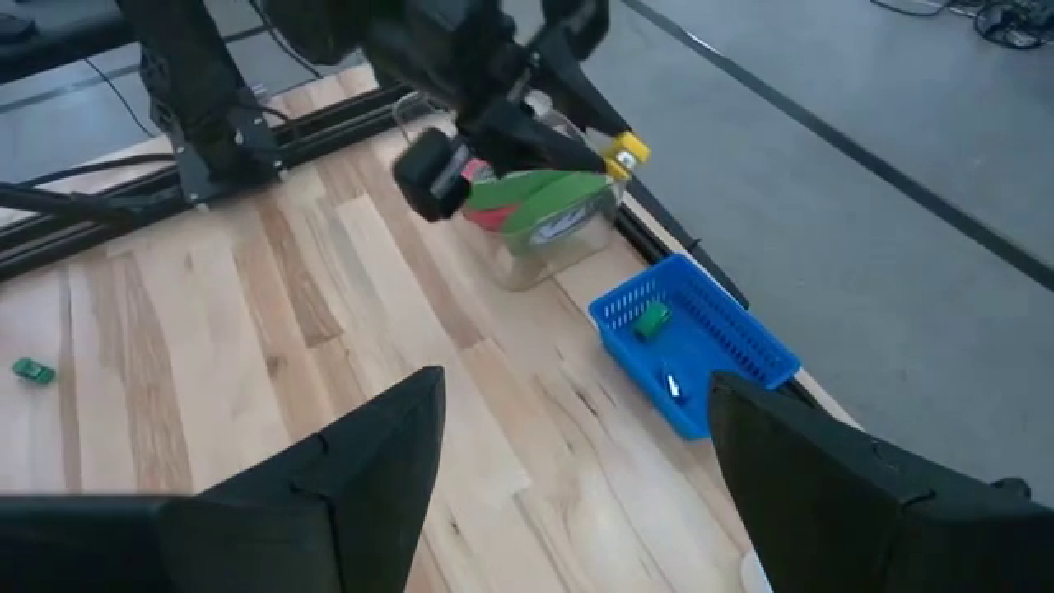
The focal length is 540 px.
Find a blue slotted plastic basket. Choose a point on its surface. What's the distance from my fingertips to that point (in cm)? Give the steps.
Where the fingertips would meet: pixel (580, 390), depth ≈ 10.9 cm
Blue slotted plastic basket: pixel (712, 338), depth ≈ 51.7 cm
Ahead = object depth − fingertip depth = 51.7 − 10.9 = 40.8 cm
Right of the fingertips ≈ 16.8 cm
Down from the fingertips ≈ 2.0 cm
Straight-line distance = √(ahead² + right² + down²) = √(40.8² + 16.8² + 2.0²) = 44.2 cm
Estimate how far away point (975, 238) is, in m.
1.657
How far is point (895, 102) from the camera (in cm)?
205.5
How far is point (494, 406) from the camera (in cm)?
50.0
